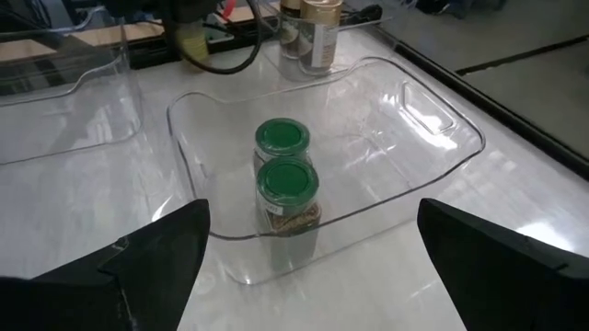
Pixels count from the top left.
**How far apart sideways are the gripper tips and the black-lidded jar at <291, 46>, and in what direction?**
Left by 14 mm.

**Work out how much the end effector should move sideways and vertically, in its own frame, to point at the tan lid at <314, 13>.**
Right by 19 mm, then up by 109 mm.

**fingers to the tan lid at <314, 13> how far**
400 mm.

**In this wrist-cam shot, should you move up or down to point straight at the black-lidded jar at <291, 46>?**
Up.

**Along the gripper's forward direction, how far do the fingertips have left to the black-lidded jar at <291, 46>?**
436 mm.

